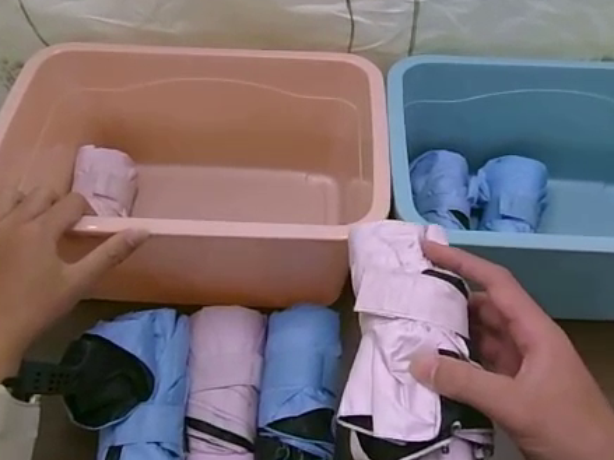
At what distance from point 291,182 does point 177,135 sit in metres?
0.131

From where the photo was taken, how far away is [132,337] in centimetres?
54.8

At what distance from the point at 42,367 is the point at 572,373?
12.88 inches

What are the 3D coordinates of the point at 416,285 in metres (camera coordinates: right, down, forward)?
(0.062, 0.034, 0.398)

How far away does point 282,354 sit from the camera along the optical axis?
0.584 meters

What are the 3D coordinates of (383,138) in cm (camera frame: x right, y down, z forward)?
(6.2, -8.3, 55.8)

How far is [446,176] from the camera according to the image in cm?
68.3

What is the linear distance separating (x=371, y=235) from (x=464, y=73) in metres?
0.282

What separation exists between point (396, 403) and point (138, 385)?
0.252m

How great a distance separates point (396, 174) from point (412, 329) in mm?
193

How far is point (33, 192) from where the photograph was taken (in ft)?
1.640

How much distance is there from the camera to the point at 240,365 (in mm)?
574

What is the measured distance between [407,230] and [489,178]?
30.2 cm

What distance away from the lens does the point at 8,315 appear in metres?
0.447

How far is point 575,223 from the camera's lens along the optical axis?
29.20 inches

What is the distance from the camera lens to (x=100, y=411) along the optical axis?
1.710 feet

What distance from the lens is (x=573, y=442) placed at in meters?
0.343

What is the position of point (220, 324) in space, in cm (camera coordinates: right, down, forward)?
(-7.2, 8.8, 59.4)
